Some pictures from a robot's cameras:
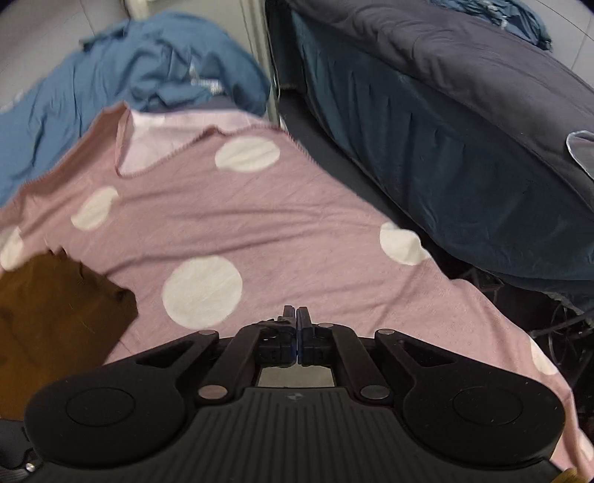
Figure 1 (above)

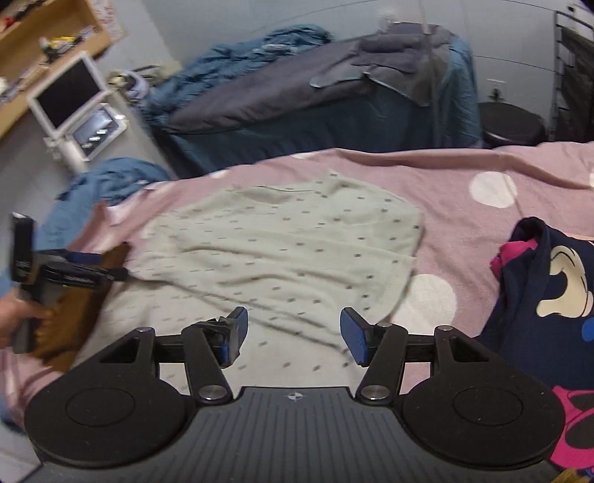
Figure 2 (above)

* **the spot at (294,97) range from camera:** 75.1 cm
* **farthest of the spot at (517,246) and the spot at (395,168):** the spot at (395,168)
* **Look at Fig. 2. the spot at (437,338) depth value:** 7.8 cm
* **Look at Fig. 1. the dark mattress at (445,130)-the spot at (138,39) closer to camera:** the spot at (138,39)
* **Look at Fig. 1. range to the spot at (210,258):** 23.3 cm
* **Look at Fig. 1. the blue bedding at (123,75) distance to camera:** 34.0 cm
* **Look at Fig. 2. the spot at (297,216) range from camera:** 35.0 cm
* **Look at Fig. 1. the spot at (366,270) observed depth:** 22.5 cm
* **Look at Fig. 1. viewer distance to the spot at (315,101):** 98.2 cm
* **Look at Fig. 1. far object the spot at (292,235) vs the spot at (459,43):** the spot at (459,43)
